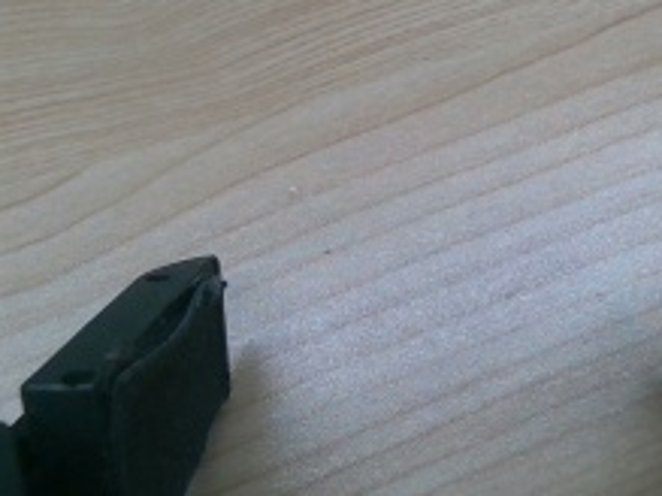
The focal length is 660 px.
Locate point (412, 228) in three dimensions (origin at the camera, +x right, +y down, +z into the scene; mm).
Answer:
(15, -4, 121)

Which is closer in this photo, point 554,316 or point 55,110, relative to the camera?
point 554,316

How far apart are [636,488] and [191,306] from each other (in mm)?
73

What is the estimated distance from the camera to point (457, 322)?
112mm

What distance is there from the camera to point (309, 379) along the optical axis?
0.359 feet

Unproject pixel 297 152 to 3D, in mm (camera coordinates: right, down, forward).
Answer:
(-6, -19, 131)

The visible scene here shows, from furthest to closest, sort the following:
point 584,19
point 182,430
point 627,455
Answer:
point 584,19
point 627,455
point 182,430

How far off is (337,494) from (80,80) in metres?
0.10

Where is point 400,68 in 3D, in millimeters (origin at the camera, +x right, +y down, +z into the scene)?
(15, -38, 140)

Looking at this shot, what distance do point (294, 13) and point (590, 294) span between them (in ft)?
0.29

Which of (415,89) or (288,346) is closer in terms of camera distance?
(288,346)

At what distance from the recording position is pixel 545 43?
14.1 cm

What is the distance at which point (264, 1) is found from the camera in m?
0.15

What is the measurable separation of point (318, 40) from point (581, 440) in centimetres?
9.8

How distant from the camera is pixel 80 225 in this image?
12.6 cm

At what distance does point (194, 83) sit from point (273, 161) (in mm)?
27

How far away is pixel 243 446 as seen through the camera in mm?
105

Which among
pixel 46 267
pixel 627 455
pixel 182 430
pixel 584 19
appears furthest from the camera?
pixel 584 19

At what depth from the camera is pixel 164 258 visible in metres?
0.12

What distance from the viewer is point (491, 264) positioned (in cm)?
11.7

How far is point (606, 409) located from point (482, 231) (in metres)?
0.04

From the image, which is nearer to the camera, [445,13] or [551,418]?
[551,418]

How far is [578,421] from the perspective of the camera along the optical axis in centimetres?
10.3
